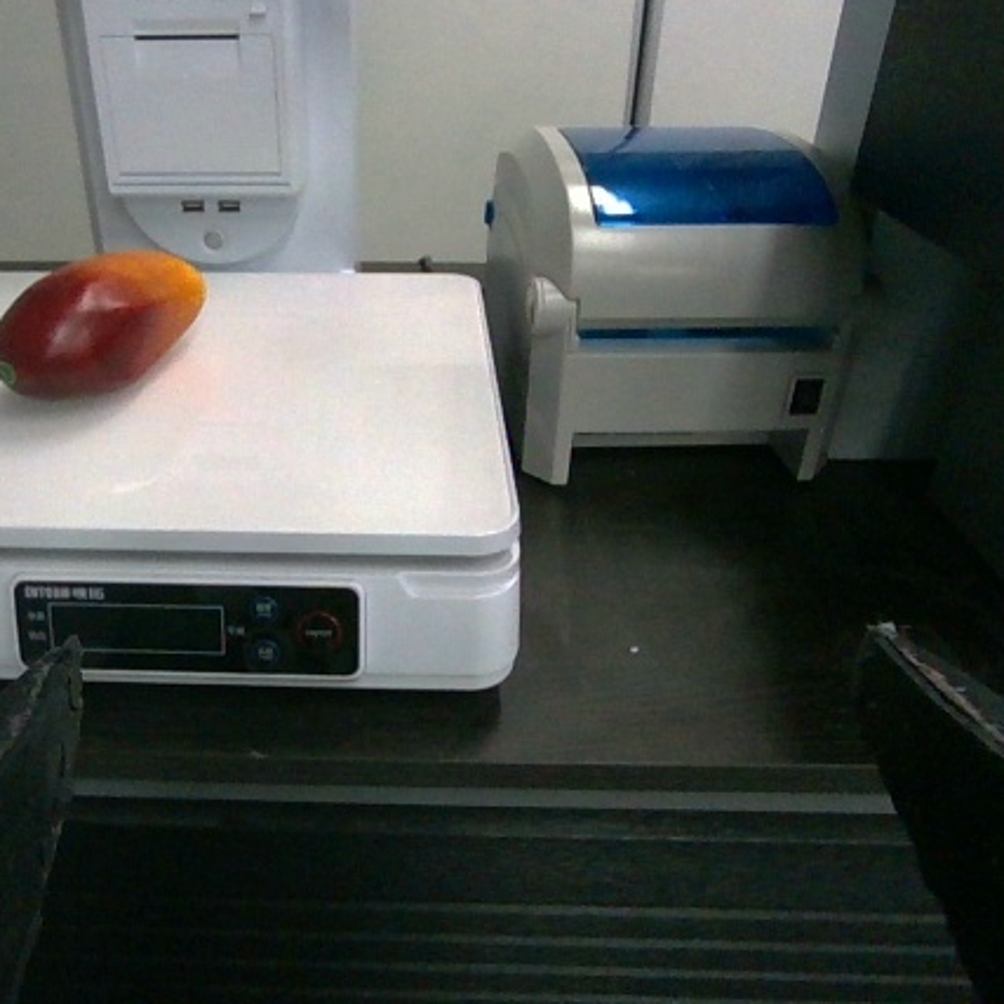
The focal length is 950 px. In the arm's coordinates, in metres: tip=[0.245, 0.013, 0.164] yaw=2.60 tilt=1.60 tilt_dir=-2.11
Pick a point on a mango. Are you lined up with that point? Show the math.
Mango: pixel (97, 325)
Spot straight below the gripper: below the image
Error right in the image ≈ -0.134 m
Error up in the image ≈ 0.314 m
Image right, in the arm's axes = (cos(yaw), sin(yaw)) = (cos(2.60), sin(2.60)) = (-0.857, 0.516)
Image up, in the arm's axes = (-sin(yaw), cos(yaw)) = (-0.516, -0.857)
Move = error right × image right + error up × image up = -0.134 × (-0.857, 0.516) + 0.314 × (-0.516, -0.857) = (-0.047, -0.338) m
New position = tip + move = (0.245, 0.013) + (-0.047, -0.338) = (0.198, -0.325) m
Distance to move = √((-0.047)² + (-0.338)²) = 0.341 m
Lined up (within 0.02 m)? 0.341 ≥ 0.02, so no
